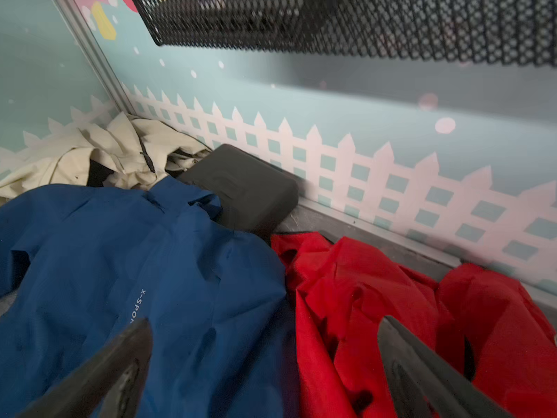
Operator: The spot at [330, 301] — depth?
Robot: ~21.5 cm
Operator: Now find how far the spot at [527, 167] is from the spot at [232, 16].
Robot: ~36.3 cm
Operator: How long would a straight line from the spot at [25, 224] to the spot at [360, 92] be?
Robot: ~61.3 cm
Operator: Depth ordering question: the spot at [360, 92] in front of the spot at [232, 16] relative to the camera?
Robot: No
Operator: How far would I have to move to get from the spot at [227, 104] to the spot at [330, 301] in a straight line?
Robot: ~42.1 cm
